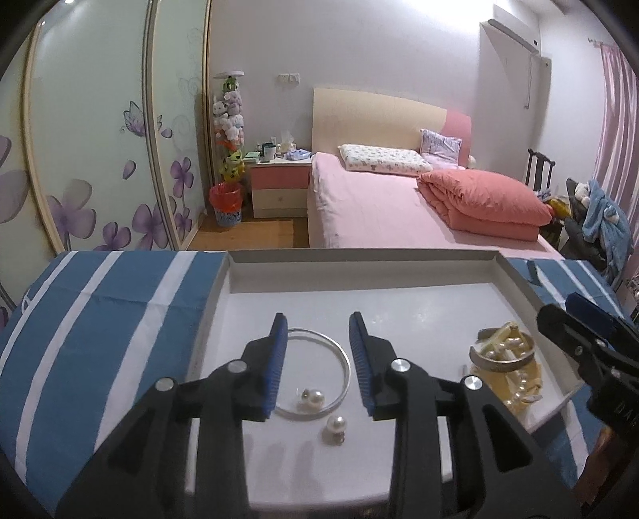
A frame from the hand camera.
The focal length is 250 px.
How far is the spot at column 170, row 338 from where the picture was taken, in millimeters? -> 175 mm
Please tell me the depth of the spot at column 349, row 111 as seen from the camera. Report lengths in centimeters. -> 166.9 cm
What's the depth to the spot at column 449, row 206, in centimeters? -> 104.8 cm
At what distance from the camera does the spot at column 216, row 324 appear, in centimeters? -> 17.7 cm
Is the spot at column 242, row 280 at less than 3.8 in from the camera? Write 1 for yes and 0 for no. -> 0
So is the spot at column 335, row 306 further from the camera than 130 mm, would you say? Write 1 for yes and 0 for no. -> 1
